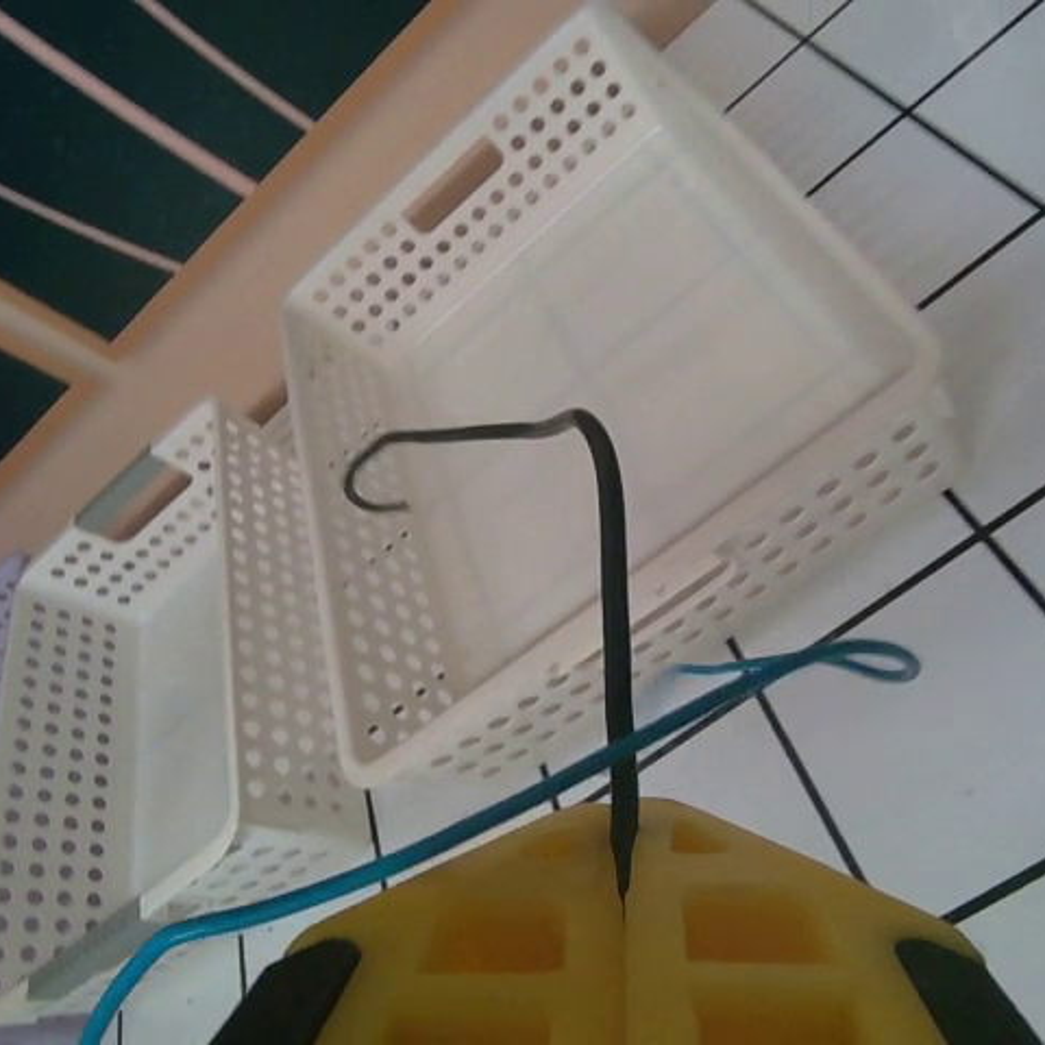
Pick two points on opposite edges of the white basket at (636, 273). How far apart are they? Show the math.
Actual span ≈ 25.1 cm
Edges: (332, 660), (807, 206)
Apparent span = sqrt((807 - 332)^2 + (660 - 206)^2) = 657 px
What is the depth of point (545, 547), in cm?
41.9
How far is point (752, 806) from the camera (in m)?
0.31
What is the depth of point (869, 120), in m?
0.41
